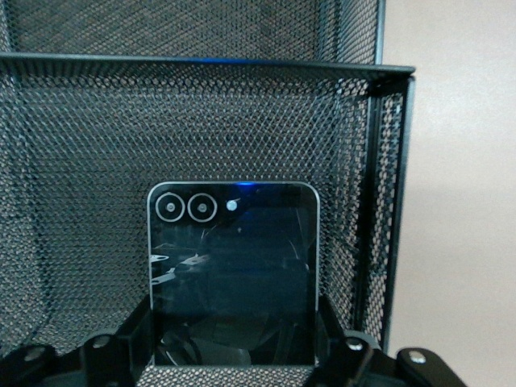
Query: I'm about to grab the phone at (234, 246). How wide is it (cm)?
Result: My estimate is 7.4cm.
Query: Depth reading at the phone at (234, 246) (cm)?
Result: The depth is 13.5cm.
